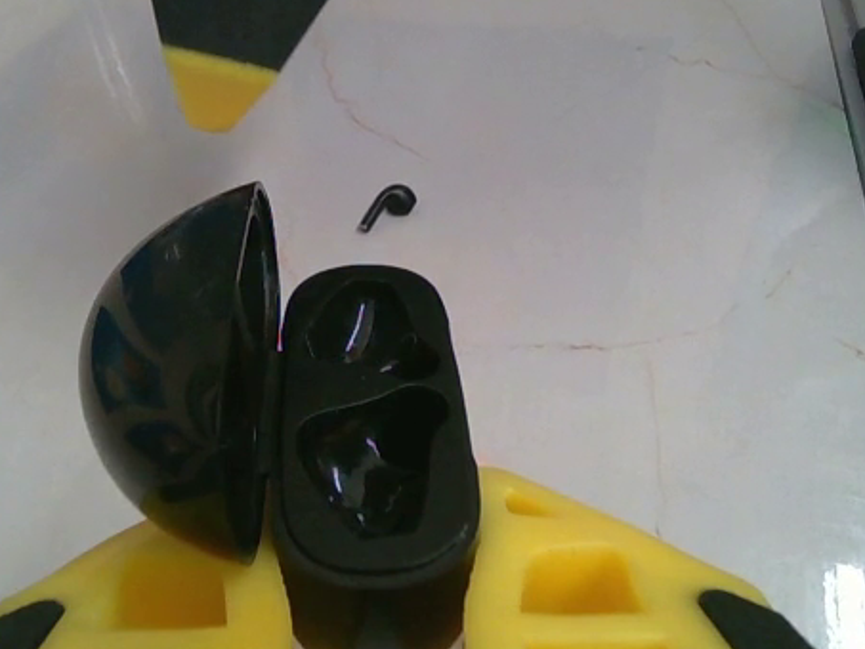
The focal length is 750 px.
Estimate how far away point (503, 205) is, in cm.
38.1
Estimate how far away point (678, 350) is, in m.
0.307
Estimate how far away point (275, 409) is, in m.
0.084
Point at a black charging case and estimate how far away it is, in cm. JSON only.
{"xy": [218, 405], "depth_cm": 6.8}
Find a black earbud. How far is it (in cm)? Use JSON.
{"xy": [396, 199], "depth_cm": 37.8}
